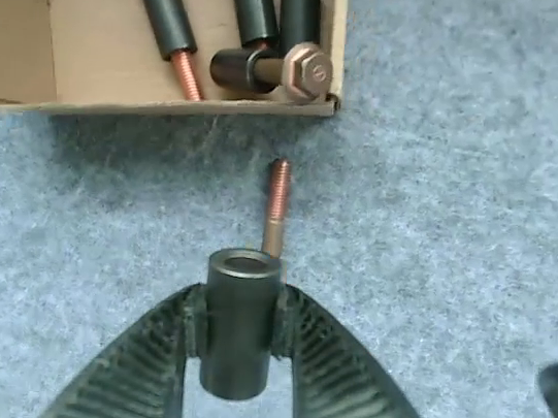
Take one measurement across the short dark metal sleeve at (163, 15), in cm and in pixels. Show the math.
Actual size: about 1.6 cm
Edges: (150, 20), (183, 8)
Size in pixels = sqrt((183 - 150)^2 + (20 - 8)^2) = 35 px
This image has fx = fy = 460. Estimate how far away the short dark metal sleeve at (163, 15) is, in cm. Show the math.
Distance from the camera = focal length * actual size / size in pixels = 460 * 1.6 / 35 = 21.0 cm
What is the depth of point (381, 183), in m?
0.22
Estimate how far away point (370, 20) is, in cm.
21.4
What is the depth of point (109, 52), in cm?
23.4
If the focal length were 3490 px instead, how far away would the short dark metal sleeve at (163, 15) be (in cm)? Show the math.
Distance from the camera = focal length * actual size / size in pixels = 3490 * 1.6 / 35 = 159.5 cm
